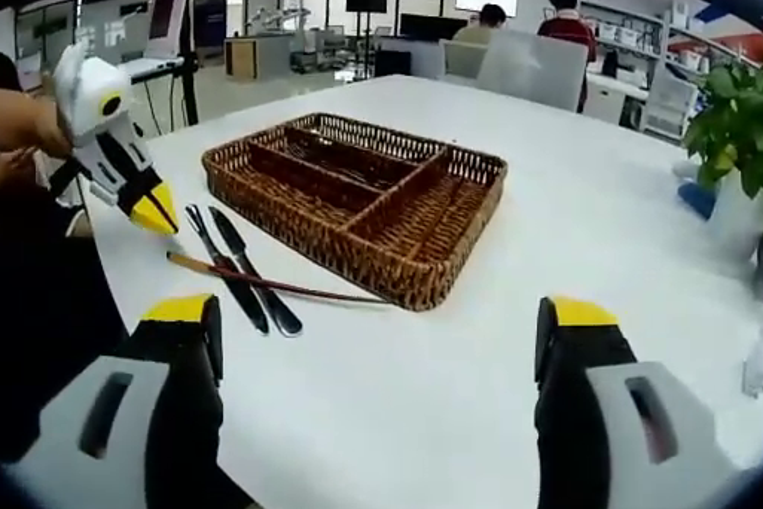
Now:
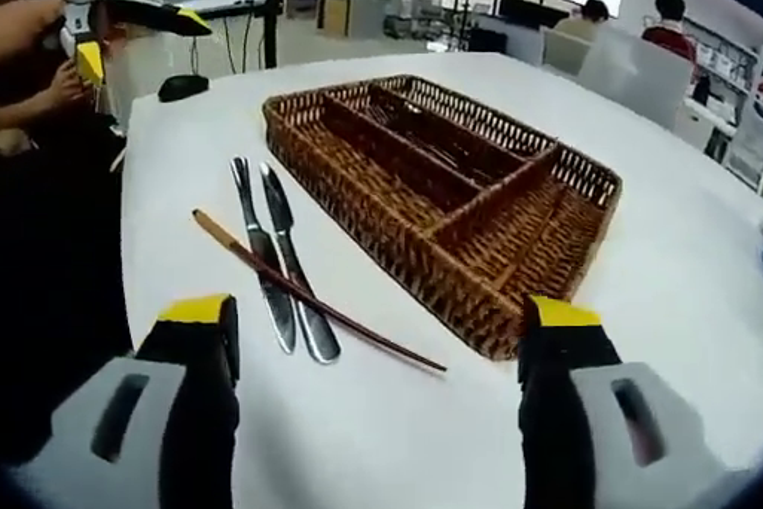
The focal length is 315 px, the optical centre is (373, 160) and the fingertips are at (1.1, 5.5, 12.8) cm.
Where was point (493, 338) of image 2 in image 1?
[409, 293]
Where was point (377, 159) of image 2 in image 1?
[300, 188]
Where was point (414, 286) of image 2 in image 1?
[344, 270]
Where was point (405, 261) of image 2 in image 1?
[333, 254]
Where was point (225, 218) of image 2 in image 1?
[193, 253]
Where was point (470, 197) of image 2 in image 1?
[374, 199]
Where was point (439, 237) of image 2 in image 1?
[355, 230]
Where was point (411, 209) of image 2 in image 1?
[332, 218]
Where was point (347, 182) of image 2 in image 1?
[280, 205]
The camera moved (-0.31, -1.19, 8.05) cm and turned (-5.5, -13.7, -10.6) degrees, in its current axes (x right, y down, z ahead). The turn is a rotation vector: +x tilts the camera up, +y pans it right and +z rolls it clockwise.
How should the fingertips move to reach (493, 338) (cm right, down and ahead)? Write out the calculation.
Match in image 1: (409, 293)
Lens distortion: too large to triangulate
Depth by eye ≈ 15.4 cm
Right of the camera ≈ 7.0 cm
Down from the camera ≈ 10.5 cm
Offset = (right, down, depth) - fingertips = (7.0, 10.5, 15.4) - (1.1, 5.5, 12.8) = (5.9, 5.0, 2.6) cm
Between the fingers? no
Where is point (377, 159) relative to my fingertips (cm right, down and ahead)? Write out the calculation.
Match in image 1: (300, 188)
Lens distortion: small
Corrected for the turn = (300, 188) rotated by (5.5, 13.7, 10.6) degrees = (375, 151)
Shift in y = 151 - 159 = -8 px, too small to triangulate
Depth by eye ≈ 33.3 cm
Right of the camera = (x - centre x) × depth / focal length = (377 - 373) × 33.3 / 315 = 0.4 cm
Down from the camera = (y - centre y) × depth / focal length = (159 - 160) × 33.3 / 315 = -0.1 cm
Offset = (right, down, depth) - fingertips = (0.4, -0.1, 33.3) - (1.1, 5.5, 12.8) = (-0.7, -5.6, 20.5) cm
Between the fingers? no
